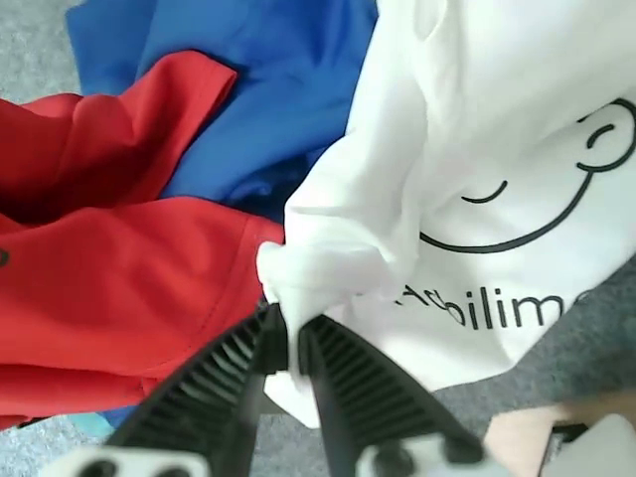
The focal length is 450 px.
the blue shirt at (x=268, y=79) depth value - 0.224 m
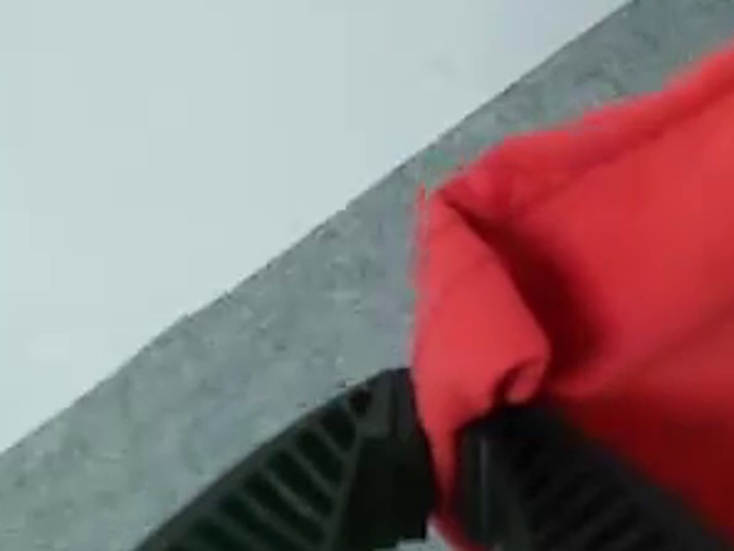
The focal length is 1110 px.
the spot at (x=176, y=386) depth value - 0.476 m
